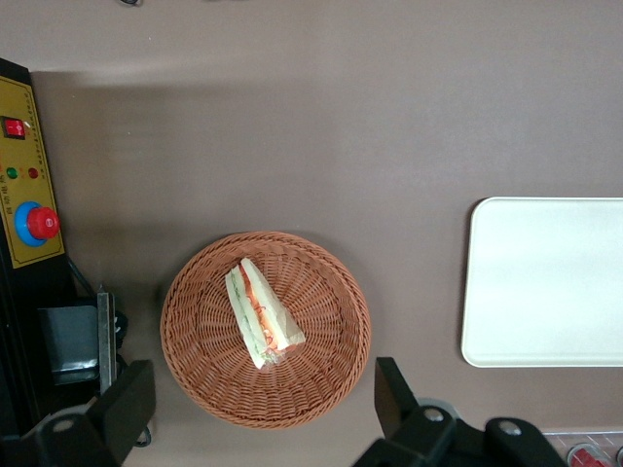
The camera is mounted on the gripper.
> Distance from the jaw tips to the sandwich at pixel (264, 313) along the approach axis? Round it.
30 cm.
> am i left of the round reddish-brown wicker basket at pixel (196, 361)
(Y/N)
N.
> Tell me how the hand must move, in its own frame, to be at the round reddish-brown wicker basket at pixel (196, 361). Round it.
16 cm left, then 19 cm down, then 37 cm forward.
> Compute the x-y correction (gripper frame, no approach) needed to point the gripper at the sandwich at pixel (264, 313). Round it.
5 cm left, then 9 cm down.
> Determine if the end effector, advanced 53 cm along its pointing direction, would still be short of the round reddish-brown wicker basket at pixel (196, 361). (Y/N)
N.
